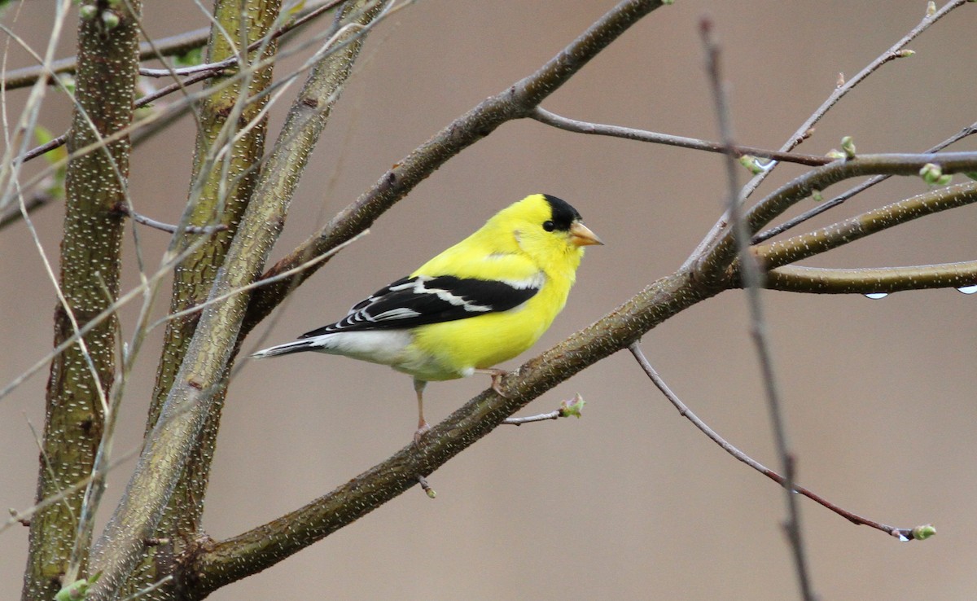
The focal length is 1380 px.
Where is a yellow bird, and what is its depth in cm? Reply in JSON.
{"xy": [466, 300], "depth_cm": 44.9}
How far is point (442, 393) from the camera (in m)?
0.575
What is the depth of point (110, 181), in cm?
31.2
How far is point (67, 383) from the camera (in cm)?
31.7
